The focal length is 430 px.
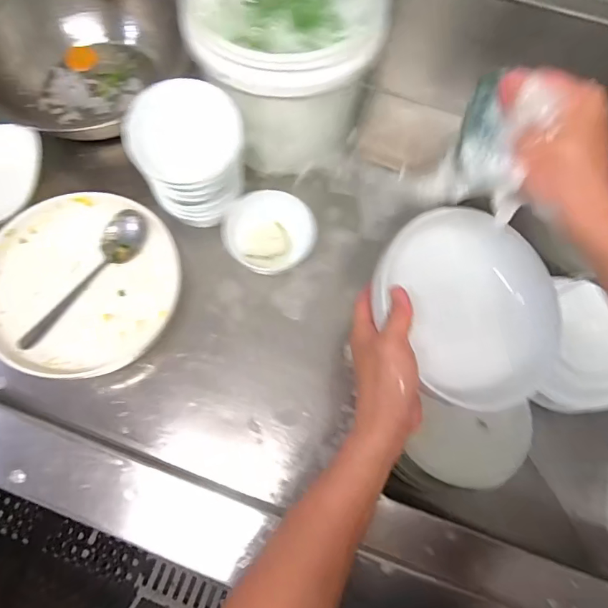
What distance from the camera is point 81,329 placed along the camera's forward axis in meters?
0.505

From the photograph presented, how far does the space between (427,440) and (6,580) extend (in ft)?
3.863

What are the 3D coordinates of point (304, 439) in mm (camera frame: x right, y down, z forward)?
(-1, 152, 498)

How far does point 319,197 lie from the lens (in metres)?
0.593

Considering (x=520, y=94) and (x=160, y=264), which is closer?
(x=520, y=94)

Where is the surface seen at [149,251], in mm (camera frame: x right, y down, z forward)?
(-195, -66, 531)

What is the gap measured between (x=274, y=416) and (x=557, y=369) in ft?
1.766

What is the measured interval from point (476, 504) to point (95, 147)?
30.83 inches

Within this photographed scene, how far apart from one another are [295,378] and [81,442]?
0.245 meters

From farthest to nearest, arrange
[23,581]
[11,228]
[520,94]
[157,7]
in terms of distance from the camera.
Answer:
1. [23,581]
2. [157,7]
3. [11,228]
4. [520,94]

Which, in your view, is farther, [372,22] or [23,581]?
[23,581]

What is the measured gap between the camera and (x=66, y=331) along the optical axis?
19.79 inches

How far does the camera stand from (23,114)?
0.566 m

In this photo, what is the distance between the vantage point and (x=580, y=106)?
0.307 metres

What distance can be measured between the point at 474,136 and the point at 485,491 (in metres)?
0.559

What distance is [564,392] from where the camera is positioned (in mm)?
785

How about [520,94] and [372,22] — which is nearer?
[520,94]

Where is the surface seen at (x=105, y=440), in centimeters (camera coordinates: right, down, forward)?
(-21.9, 14.9, 47.4)

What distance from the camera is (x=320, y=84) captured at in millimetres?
456

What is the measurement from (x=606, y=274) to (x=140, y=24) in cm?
64.5

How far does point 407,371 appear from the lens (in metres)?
0.375

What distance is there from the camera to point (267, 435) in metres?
0.497

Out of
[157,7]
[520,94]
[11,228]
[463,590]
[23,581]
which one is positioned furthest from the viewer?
[23,581]
